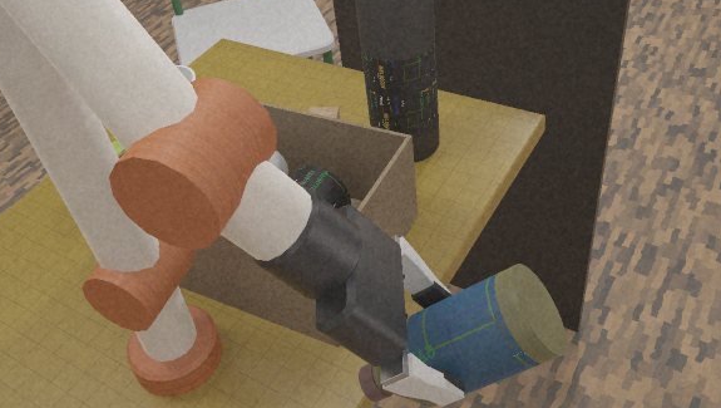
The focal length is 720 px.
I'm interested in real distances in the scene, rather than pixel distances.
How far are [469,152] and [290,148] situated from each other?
230 millimetres

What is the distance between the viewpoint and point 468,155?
915 millimetres

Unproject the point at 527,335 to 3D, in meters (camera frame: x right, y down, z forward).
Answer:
(0.112, 0.088, 0.491)

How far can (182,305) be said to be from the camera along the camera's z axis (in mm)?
673

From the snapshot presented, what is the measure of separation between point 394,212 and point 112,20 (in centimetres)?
43.9

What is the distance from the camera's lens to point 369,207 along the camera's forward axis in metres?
0.71

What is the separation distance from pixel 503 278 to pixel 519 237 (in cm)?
117.4

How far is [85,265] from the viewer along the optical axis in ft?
2.77

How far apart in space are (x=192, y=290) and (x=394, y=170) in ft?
0.86

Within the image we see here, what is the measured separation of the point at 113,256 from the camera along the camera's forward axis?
589 millimetres

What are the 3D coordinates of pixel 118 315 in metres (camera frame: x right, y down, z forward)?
(-0.214, 0.099, 0.630)

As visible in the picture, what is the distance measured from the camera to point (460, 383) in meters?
0.52

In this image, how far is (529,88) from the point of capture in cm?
136.9

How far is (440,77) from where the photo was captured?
4.804 ft

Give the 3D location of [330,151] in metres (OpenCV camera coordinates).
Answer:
(-0.035, -0.062, 0.835)

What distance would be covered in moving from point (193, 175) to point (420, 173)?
1.818ft

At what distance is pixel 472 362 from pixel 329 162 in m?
0.39

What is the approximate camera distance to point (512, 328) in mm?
494
